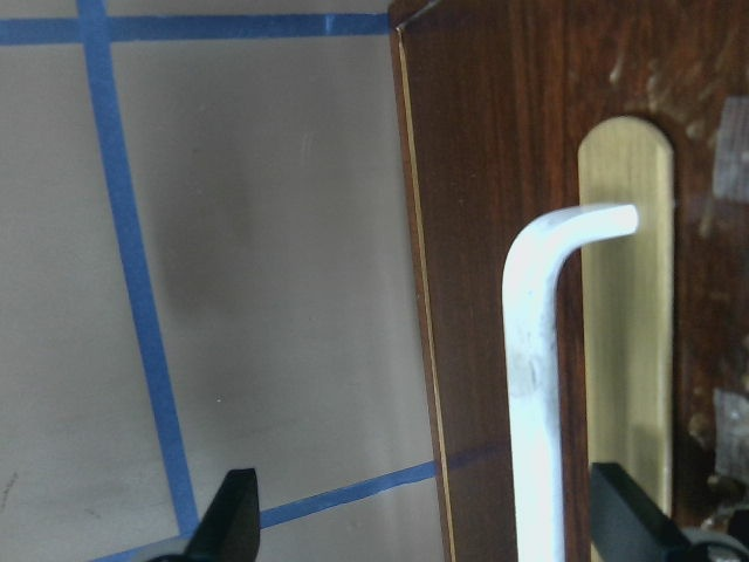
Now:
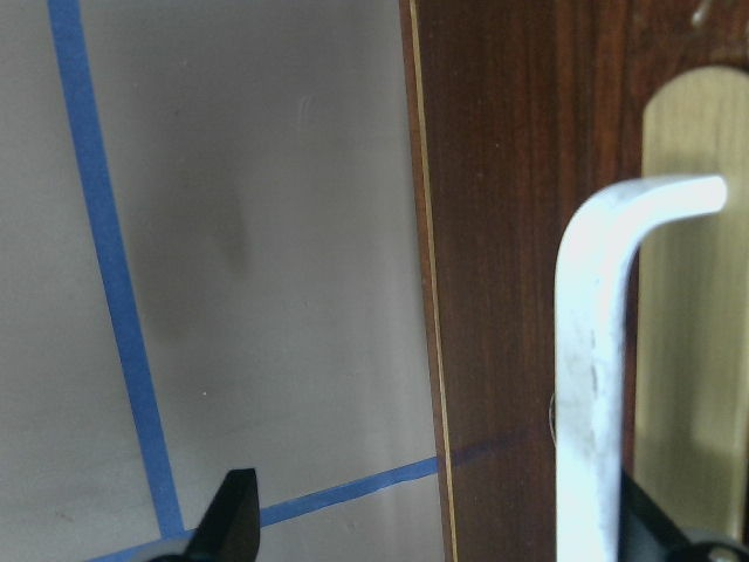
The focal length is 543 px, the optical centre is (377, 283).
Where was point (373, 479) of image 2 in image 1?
[375, 481]
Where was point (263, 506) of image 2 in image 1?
[269, 506]
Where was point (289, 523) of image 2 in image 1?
[297, 523]
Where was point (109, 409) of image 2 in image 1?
[134, 414]
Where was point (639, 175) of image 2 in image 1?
[578, 203]
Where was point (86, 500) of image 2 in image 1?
[112, 498]
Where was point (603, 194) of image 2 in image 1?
[539, 220]
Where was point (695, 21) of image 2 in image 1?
[612, 79]
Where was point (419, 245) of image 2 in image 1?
[413, 264]
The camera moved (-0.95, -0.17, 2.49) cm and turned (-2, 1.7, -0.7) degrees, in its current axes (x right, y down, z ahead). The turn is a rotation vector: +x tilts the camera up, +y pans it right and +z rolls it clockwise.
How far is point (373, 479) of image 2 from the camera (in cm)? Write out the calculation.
In image 1: (375, 481)
Lens distortion: small
Without the rotation = (375, 481) rotated by (2, -1.7, 0.7) degrees = (357, 460)
Parallax in y = 460 - 479 = -19 px
Pixels from centre = 460 - 283 = 177 px
Depth = (focal length * move down - pixels from centre * move ahead) / parallax = (543 * (-0.17) - 177 * 2.49) / (-19) = (-92.31 - 440.73) / (-19) = -533.04 / (-19) = 28.1 cm
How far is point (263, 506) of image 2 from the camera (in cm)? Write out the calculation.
In image 1: (269, 506)
Lens distortion: small
Without the rotation = (269, 506) rotated by (2, -1.7, 0.7) degrees = (251, 484)
Parallax in y = 484 - 506 = -22 px
Pixels from centre = 484 - 283 = 201 px
Depth = (focal length * move down - pixels from centre * move ahead) / parallax = (543 * (-0.17) - 201 * 2.49) / (-22) = (-92.31 - 500.49) / (-22) = -592.8 / (-22) = 26.9 cm
